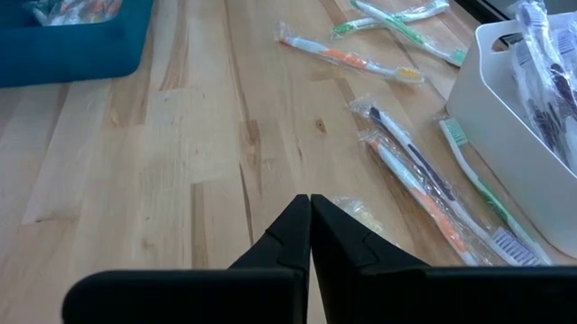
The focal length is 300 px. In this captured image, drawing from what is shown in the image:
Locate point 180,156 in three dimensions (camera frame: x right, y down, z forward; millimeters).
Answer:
(-99, -5, 269)

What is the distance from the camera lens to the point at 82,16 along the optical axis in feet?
1.094

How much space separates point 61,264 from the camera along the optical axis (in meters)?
0.210

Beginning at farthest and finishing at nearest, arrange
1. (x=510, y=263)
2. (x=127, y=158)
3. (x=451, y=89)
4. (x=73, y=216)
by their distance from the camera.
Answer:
(x=451, y=89), (x=127, y=158), (x=73, y=216), (x=510, y=263)

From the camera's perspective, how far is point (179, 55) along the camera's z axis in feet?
1.184

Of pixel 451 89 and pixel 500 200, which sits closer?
pixel 500 200

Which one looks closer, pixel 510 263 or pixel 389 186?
pixel 510 263

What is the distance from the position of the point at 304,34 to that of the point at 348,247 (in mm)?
376

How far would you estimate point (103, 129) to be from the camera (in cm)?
28.8

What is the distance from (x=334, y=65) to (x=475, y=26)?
0.738 feet

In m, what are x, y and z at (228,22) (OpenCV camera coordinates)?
(-0.084, -0.195, 0.408)

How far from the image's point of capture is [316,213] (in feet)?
0.292

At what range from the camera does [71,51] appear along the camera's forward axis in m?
0.300

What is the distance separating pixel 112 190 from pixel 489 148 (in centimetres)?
32.6

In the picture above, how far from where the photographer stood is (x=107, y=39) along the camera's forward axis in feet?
0.975

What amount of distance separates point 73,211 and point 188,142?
0.108 metres

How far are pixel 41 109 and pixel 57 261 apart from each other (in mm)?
182

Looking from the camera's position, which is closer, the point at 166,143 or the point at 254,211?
the point at 254,211

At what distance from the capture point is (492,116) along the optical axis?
24.5cm

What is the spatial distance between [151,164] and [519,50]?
353mm

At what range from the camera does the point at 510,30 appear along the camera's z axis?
0.261 metres

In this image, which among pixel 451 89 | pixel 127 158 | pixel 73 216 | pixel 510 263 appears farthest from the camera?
pixel 451 89

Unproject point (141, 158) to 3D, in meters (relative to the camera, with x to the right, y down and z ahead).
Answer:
(-0.134, -0.003, 0.267)
